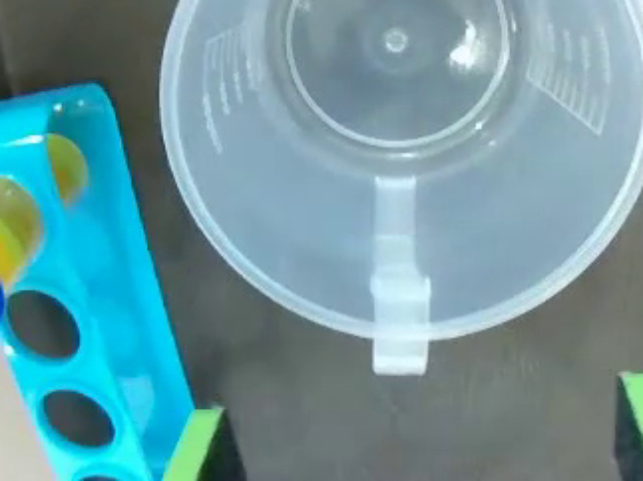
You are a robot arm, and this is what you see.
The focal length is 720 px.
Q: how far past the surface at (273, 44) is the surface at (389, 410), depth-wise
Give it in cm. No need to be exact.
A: The difference in camera distance, the surface at (389, 410) minus the surface at (273, 44), is 6 cm.
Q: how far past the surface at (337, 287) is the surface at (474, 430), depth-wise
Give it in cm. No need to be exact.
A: The difference in camera distance, the surface at (474, 430) minus the surface at (337, 287), is 14 cm.
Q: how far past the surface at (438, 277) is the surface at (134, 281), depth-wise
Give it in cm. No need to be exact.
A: The difference in camera distance, the surface at (134, 281) minus the surface at (438, 277), is 9 cm.
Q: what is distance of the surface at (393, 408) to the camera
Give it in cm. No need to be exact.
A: Looking through the camera, the surface at (393, 408) is about 29 cm away.
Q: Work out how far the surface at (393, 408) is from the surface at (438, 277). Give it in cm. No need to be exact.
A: As the crow flies, the surface at (393, 408) to the surface at (438, 277) is 15 cm.
